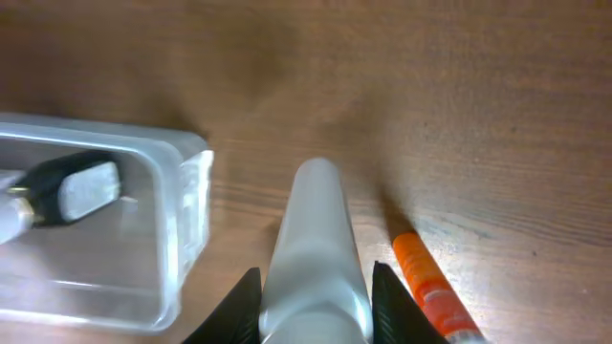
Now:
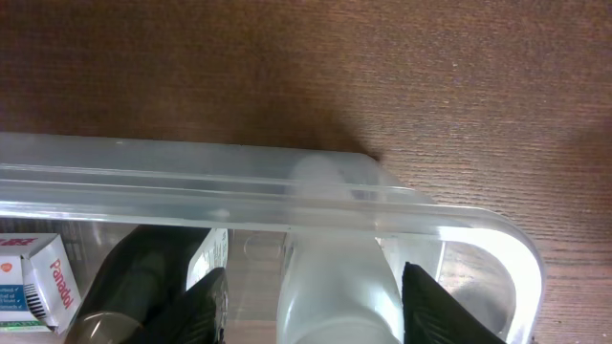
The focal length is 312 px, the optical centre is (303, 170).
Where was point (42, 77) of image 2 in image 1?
[14, 79]
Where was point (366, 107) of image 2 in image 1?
[196, 104]
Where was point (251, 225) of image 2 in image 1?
[55, 139]
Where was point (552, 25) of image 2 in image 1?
[300, 59]
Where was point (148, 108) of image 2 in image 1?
[73, 99]
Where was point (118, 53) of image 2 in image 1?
[55, 67]
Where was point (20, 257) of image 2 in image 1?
out of view
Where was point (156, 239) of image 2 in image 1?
[54, 163]
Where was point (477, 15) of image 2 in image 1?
[256, 52]
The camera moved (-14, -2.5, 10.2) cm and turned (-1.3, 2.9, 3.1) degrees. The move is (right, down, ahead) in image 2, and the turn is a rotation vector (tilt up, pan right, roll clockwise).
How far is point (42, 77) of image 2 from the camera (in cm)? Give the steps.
Match in image 1: (14, 79)
Lens distortion: small
Without the rotation = (14, 79) rotated by (1.3, -2.9, -3.1) degrees = (-24, 84)
Disparity in x = -24 - 42 = -66 px
Pixels from centre = -24 - 303 = -327 px
Depth = (focal length * move right - pixels from centre * move ahead) / disparity = (312 * (-14) - (-327) * 10.2) / (-66) = (-4368 - (-3335.4)) / (-66) = -1032.6 / (-66) = 15.6 cm
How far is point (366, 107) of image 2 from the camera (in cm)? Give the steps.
Match in image 1: (196, 104)
Lens distortion: small
Without the rotation = (196, 104) rotated by (1.3, -2.9, -3.1) degrees = (174, 102)
Disparity in x = 174 - 366 = -192 px
Pixels from centre = 174 - 303 = -129 px
Depth = (focal length * move right - pixels from centre * move ahead) / disparity = (312 * (-14) - (-129) * 10.2) / (-192) = (-4368 - (-1315.8)) / (-192) = -3052.2 / (-192) = 15.9 cm
